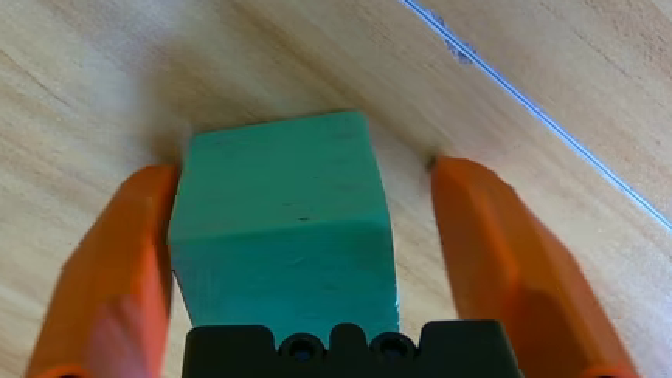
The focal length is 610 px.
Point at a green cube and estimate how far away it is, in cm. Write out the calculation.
Position in the image: (278, 237)
Endpoints: (171, 252), (388, 219)
Size in the image = √((388 − 171)² + (252 − 219)²) = 219 px
Real size ≈ 3.8 cm
Depth = focal length × real size ÷ size in the image = 610 × 3.8 ÷ 219 = 10.6 cm
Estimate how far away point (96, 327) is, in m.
0.093
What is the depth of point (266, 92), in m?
0.137
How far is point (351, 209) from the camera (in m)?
0.107
